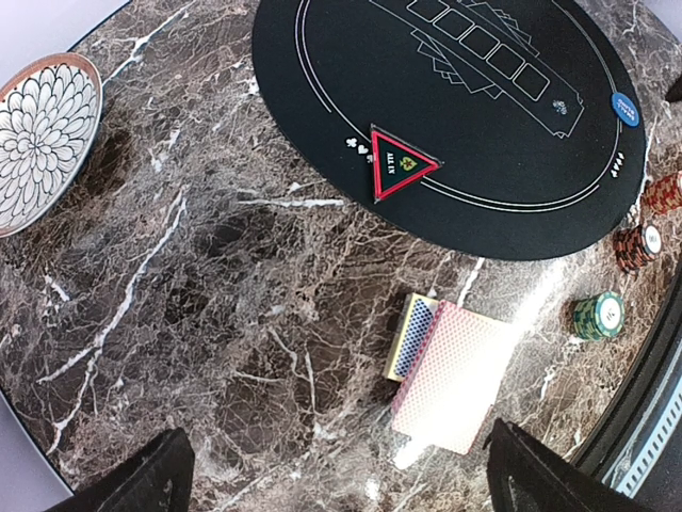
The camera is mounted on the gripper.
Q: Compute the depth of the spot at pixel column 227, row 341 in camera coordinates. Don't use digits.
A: eleven inches
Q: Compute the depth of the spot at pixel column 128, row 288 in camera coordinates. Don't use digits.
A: eleven inches
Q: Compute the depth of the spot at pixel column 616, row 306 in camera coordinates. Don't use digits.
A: ten inches
